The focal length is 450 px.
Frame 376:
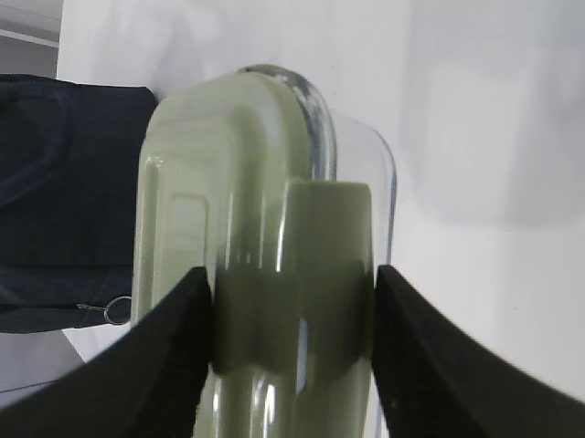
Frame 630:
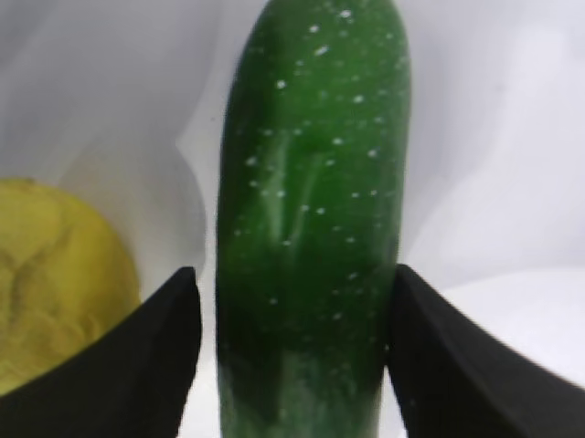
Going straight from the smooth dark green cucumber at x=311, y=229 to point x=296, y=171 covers 0.5 in.
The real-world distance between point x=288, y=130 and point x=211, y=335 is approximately 3.6 in.
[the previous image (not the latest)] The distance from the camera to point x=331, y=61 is 12.0 in.
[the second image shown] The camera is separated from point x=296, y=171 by 3.5 in.
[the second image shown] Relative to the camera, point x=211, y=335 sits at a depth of 6.0 in.
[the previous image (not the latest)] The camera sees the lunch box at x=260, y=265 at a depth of 3.8 in.
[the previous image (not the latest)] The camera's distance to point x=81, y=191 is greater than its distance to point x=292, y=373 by 10.8 in.
